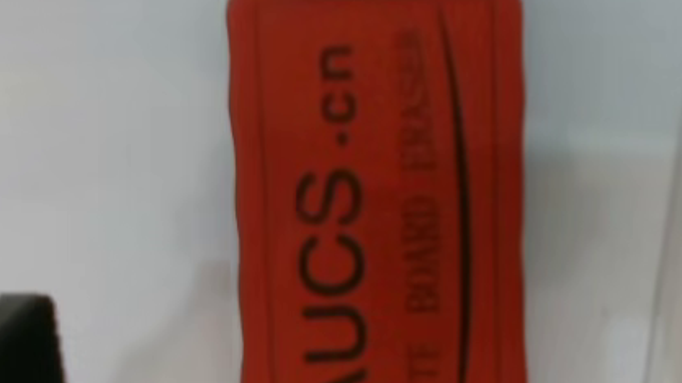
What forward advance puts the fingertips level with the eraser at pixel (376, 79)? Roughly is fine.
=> 4 in
